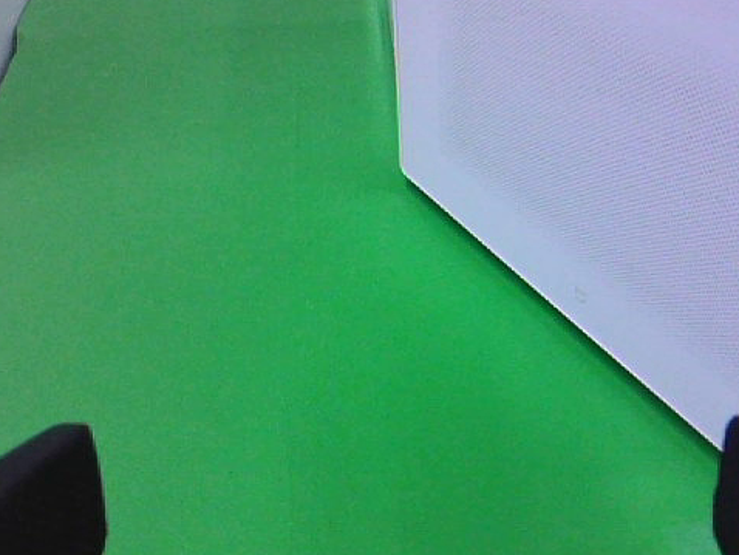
the depth at the surface at (215, 297)? Tell me briefly.
It's roughly 507 millimetres from the lens.
depth from camera for the surface at (647, 526)
Tell me briefly.
Its depth is about 374 millimetres.
How far away does the surface at (229, 220) sit from the point where this was shot? Tell me briefly.
557 millimetres.
Looking at this photo, what's the depth of the surface at (305, 348)? Tell me briefly.
471 millimetres, roughly.
How far apart are the surface at (215, 297) and the surface at (224, 302) in real space, point to point? Tell me briefly.
I'd say 8 millimetres.
